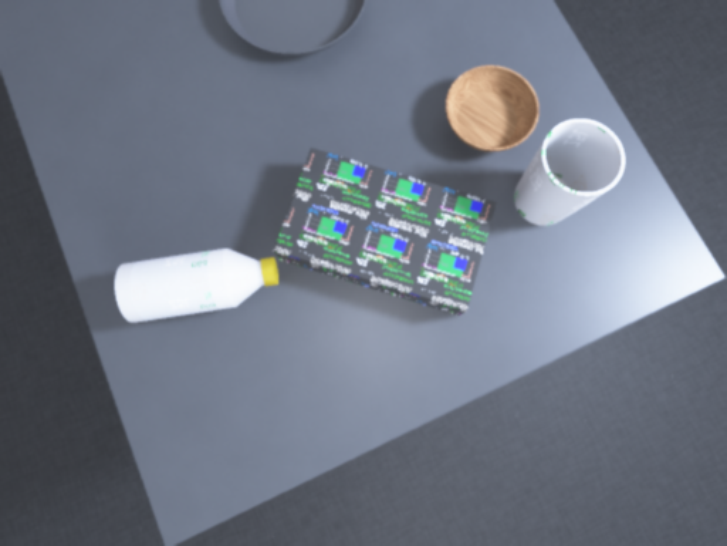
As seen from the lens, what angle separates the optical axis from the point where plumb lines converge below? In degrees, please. 12°
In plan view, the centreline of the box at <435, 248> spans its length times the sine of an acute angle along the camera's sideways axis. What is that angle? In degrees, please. 72°
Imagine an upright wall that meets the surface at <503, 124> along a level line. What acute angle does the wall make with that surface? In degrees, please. 90°
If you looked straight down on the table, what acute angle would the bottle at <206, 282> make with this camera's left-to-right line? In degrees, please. 9°
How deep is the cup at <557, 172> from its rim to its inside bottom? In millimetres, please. 109 mm
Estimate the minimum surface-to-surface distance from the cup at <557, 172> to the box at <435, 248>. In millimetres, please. 33 mm
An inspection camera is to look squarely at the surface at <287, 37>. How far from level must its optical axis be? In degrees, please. 90°
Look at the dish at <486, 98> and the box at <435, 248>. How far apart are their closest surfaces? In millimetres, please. 62 mm
